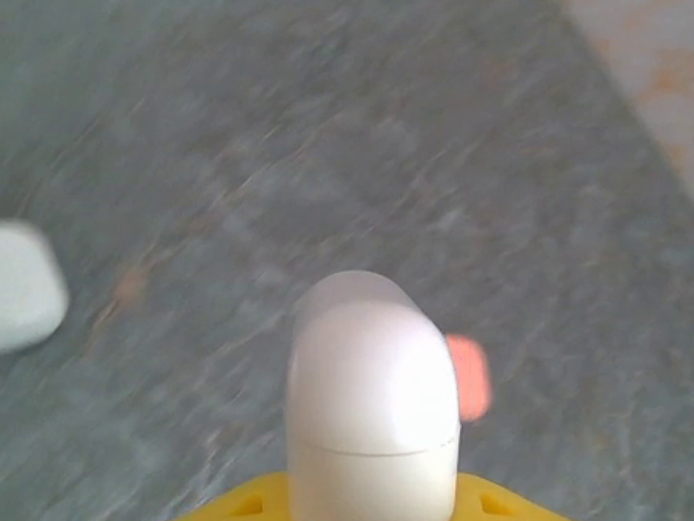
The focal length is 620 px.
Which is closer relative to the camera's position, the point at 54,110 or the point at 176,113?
the point at 54,110

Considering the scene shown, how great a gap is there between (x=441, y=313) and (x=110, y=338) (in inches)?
7.04

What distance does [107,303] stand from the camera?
0.249 m

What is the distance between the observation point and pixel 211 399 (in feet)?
0.829

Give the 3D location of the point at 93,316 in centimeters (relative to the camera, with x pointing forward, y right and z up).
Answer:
(24.3, -9.9, -2.2)

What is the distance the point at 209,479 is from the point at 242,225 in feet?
0.394

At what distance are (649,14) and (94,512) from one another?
0.683 metres

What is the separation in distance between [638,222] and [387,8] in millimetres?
274

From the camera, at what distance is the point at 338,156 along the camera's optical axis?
35.9 cm

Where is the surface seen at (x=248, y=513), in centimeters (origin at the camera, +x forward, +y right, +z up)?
(7.8, -1.2, -3.2)

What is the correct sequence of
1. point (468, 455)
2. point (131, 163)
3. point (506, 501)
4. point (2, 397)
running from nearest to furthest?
point (506, 501)
point (2, 397)
point (131, 163)
point (468, 455)

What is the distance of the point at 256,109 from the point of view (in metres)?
0.342

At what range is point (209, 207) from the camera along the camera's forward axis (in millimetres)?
296

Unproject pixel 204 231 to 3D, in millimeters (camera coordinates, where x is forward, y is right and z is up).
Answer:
(288, -65, 13)

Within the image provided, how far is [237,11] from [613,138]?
370 mm

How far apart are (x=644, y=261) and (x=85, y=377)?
43.5cm

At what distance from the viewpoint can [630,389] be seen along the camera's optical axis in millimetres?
409

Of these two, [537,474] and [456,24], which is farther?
[456,24]

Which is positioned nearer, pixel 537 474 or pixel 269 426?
pixel 269 426

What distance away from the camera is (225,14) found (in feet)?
1.189

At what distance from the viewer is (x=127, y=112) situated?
296mm

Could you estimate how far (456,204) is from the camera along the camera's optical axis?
39.7 centimetres

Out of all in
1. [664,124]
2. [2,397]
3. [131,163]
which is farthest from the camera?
[664,124]
